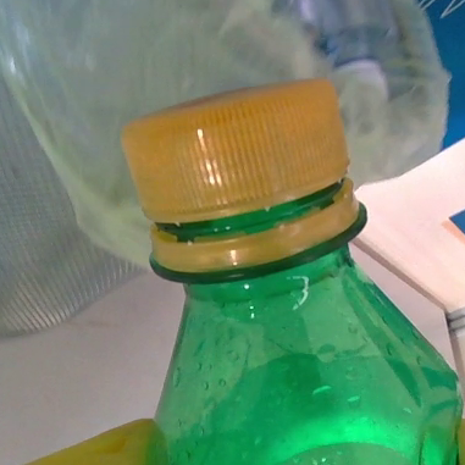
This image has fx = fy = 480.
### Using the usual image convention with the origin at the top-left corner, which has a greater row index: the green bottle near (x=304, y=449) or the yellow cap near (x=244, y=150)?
the green bottle

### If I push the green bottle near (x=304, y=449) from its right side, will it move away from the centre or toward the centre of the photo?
toward the centre

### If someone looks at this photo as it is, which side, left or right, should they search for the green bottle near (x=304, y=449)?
right

